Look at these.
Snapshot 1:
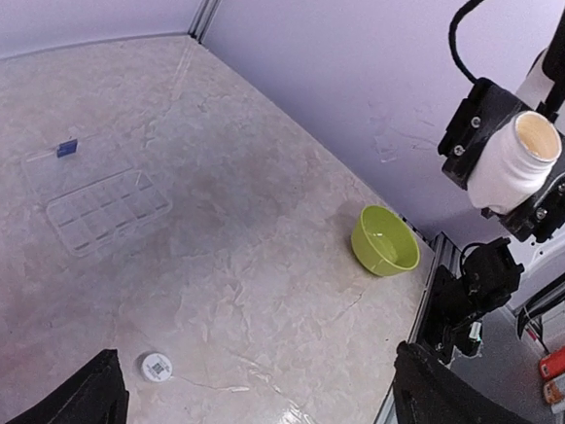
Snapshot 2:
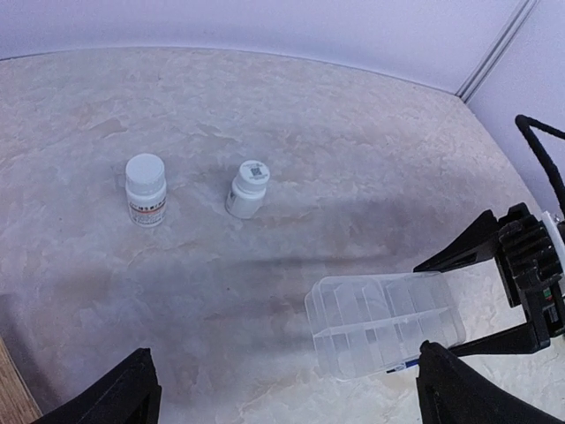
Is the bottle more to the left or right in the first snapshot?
right
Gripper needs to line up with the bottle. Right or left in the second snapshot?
left
